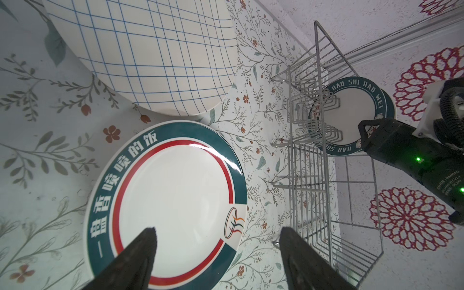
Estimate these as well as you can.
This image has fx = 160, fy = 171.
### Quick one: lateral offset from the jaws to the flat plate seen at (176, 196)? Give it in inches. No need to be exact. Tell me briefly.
Should be 2 inches to the left.

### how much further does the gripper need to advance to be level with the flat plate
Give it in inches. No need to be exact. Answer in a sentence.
It's 4 inches.

